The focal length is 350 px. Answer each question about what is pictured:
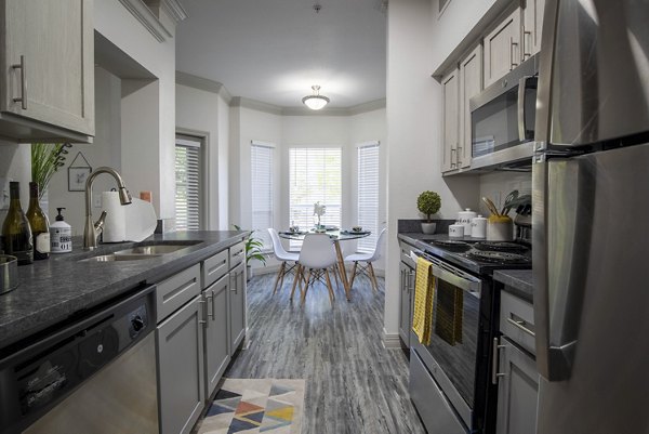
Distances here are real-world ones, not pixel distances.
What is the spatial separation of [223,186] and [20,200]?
12.5ft

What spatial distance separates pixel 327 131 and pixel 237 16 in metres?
3.03

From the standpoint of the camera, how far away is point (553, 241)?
69 cm

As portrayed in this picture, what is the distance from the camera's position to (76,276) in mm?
1077

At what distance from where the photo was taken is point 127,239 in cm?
213

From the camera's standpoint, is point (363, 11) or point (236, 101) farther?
point (236, 101)

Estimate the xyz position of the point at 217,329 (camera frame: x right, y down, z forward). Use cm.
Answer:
(-63, 66, 208)

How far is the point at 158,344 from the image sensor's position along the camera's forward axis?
4.25 ft

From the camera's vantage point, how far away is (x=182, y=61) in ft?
13.5

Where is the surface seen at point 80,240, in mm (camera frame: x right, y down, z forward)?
(-1441, 141, 2088)

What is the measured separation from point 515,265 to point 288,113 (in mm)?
5357

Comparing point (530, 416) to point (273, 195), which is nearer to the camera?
point (530, 416)

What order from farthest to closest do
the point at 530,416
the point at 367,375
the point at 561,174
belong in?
the point at 367,375 → the point at 530,416 → the point at 561,174

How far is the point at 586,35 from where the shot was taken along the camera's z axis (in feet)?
2.07

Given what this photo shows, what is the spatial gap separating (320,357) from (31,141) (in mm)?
2213

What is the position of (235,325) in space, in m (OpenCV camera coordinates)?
(-0.63, 0.77, 2.51)

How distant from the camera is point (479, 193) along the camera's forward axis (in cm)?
287

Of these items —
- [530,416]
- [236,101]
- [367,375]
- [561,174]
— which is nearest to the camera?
[561,174]

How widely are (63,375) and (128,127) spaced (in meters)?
2.46

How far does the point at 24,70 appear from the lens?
1.07 metres

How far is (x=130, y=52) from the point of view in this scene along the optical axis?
2381 mm

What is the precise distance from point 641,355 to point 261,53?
4.16m

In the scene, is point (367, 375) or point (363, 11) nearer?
point (367, 375)
